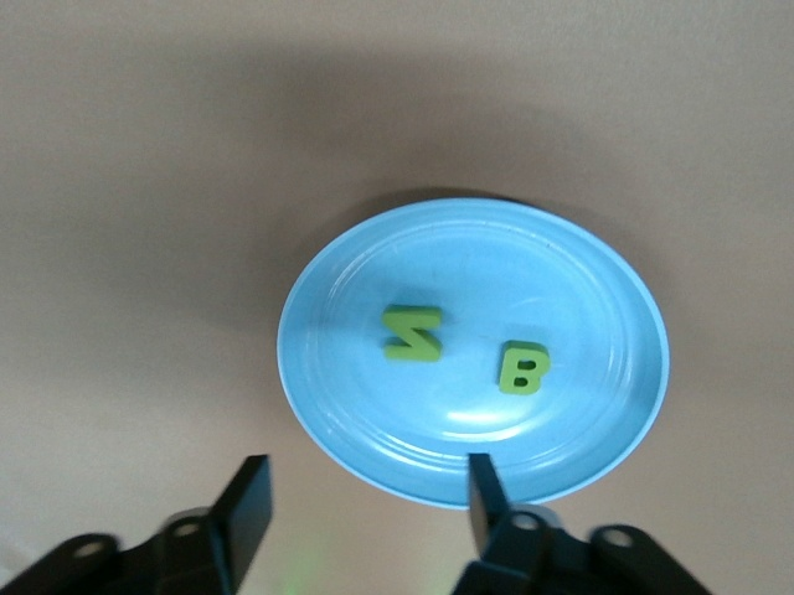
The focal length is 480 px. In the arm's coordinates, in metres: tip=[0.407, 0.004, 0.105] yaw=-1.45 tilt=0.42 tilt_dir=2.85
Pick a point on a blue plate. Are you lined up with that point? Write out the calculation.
Blue plate: pixel (509, 272)
Going straight down, the gripper lands at: (410, 321)
Offset right in the image ≈ 0.048 m
Offset up in the image ≈ 0.028 m
Image right, in the arm's axes = (cos(yaw), sin(yaw)) = (cos(-1.45), sin(-1.45)) = (0.121, -0.993)
Image up, in the arm's axes = (-sin(yaw), cos(yaw)) = (0.993, 0.121)
Move = offset right · image right + offset up · image up = 0.048 · (0.121, -0.993) + 0.028 · (0.993, 0.121) = (0.034, -0.044) m
Goal = tip + move = (0.407, 0.004) + (0.034, -0.044) = (0.441, -0.040) m
Length of the move = √(0.034² + (-0.044)²) = 0.056 m
Lined up (within 0.02 m)? 0.056 ≥ 0.02, so no
